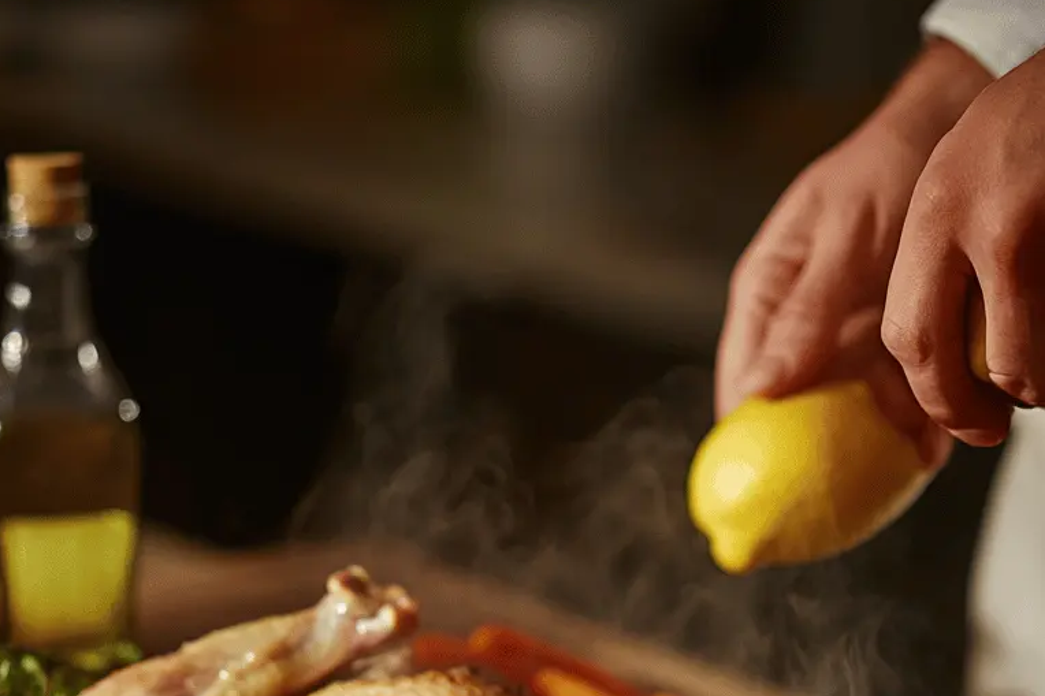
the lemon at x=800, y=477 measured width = 51 millimetres.
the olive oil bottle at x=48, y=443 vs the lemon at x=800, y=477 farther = The olive oil bottle.
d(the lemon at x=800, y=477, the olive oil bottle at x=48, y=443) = 414 millimetres.
